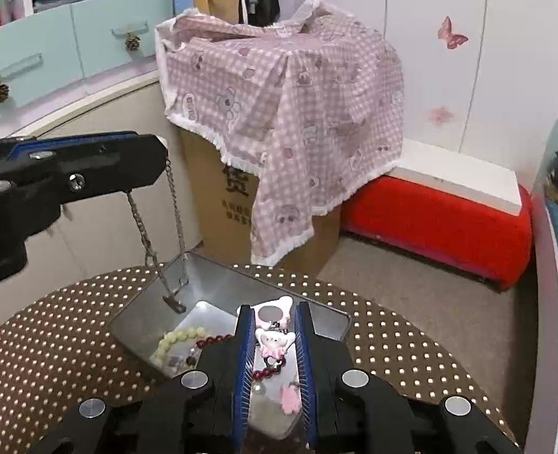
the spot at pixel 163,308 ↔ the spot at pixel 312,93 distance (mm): 677
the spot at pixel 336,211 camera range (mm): 1293
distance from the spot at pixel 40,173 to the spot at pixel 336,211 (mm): 1265
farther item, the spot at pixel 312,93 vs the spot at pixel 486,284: spot at pixel 486,284
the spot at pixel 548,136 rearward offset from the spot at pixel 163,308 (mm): 742
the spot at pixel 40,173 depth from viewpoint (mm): 61
